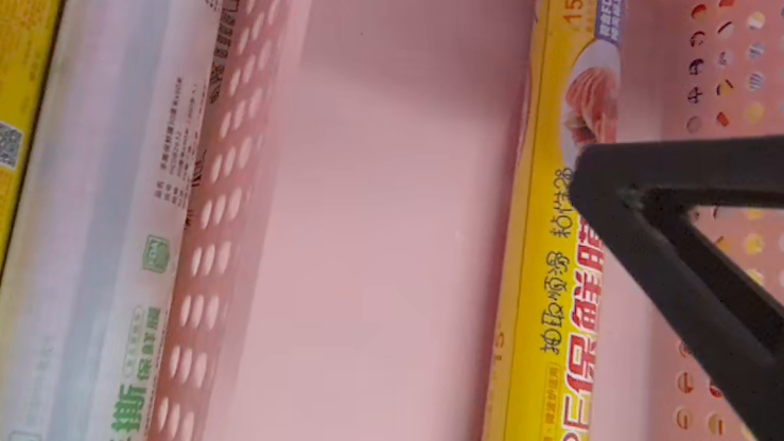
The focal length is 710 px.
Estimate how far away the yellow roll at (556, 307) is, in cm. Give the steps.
Actual span ~ 3.8 cm
Edge pixels: (500, 301), (598, 313)
Span in the image = sqrt((598 - 500)**2 + (313 - 301)**2) = 99 px
Distance from the camera = focal length * actual span / span in the image = 710 * 3.8 / 99 = 27.3 cm
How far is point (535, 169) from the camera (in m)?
0.296
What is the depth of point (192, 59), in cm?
21.6
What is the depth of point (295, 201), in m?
0.267
